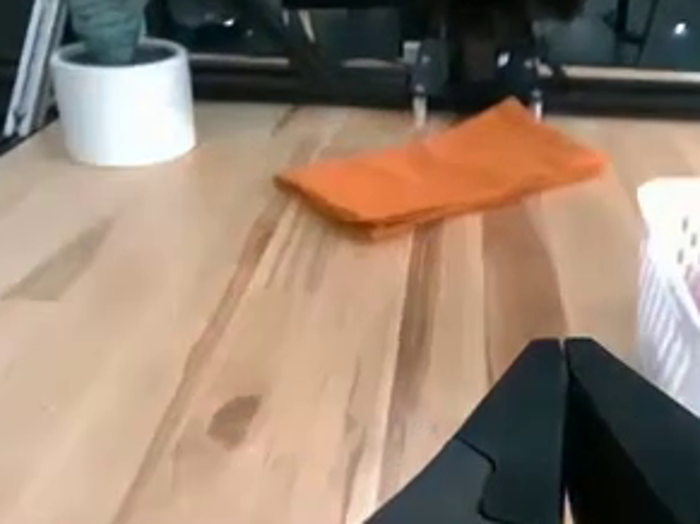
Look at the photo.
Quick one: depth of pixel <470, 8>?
About 68.3 centimetres.
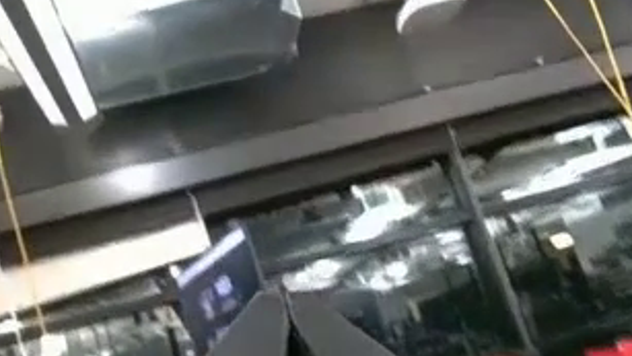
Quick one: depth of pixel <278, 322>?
About 9.1 centimetres.
